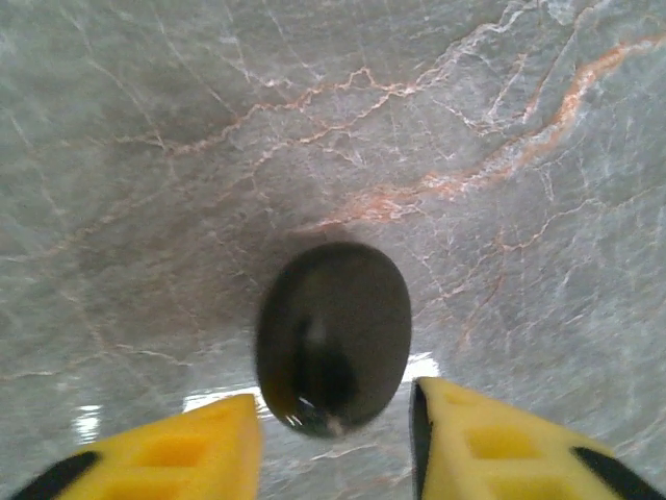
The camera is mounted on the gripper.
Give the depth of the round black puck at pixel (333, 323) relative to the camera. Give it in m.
0.097 m
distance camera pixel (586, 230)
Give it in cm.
14.8 cm
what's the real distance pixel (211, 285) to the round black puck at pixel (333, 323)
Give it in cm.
3.5 cm
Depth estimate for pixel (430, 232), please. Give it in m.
0.127 m
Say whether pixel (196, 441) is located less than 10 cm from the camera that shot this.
yes
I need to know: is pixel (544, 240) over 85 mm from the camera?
yes
